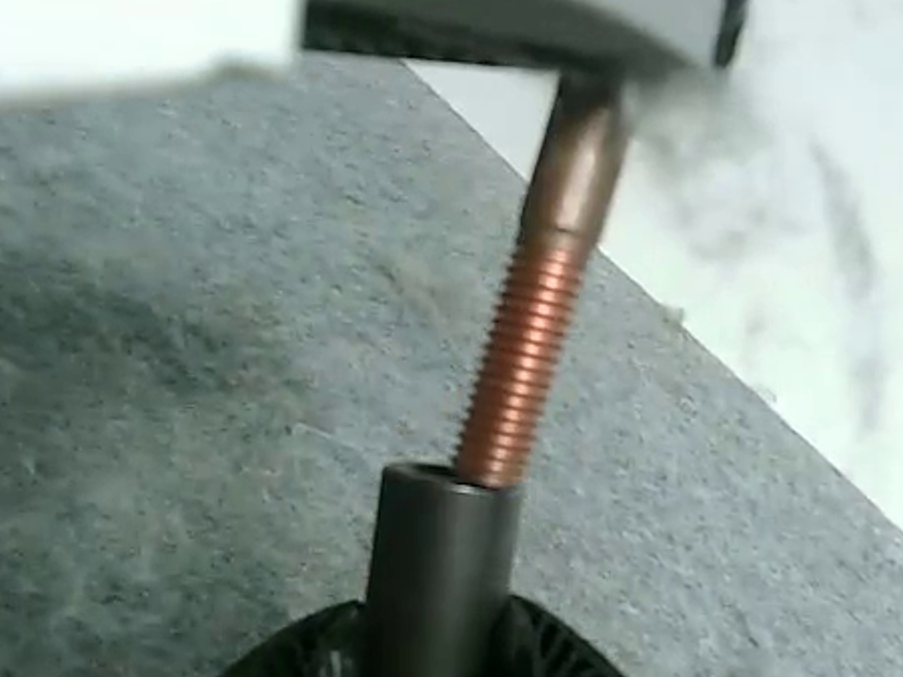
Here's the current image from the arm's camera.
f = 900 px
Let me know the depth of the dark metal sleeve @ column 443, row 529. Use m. 0.110
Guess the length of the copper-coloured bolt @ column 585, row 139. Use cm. 5.3
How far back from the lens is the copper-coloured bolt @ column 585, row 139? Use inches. 4.6
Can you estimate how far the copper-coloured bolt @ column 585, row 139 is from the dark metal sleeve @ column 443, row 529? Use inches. 2.1
